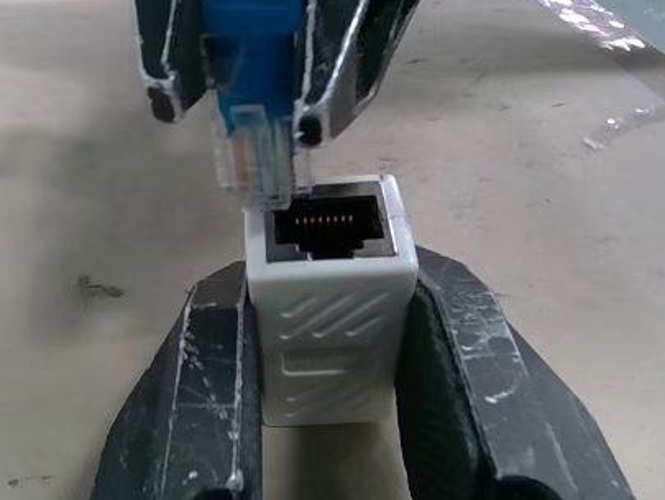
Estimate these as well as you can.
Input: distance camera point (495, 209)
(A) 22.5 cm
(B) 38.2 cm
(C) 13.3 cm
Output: C
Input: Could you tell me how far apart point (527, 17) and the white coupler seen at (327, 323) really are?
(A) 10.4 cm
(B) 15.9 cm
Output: B
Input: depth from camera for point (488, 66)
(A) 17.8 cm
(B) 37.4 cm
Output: A
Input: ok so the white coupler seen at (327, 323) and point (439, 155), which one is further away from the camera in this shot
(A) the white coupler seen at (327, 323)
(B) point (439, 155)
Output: B
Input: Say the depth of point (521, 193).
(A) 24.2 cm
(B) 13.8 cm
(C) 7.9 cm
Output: B
